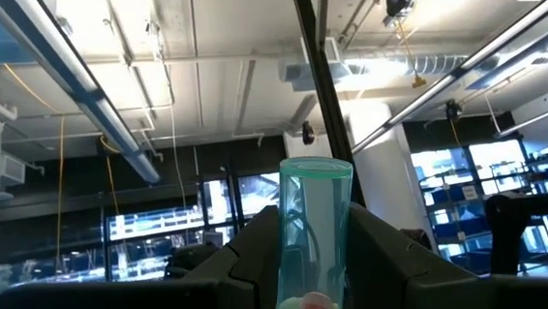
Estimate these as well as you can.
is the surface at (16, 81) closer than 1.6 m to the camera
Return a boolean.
false

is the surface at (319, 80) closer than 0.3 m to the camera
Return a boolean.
false

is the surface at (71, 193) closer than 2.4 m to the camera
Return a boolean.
false

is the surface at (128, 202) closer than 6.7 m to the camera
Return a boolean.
true

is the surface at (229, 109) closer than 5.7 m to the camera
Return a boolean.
true

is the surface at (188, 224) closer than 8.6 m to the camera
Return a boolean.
true

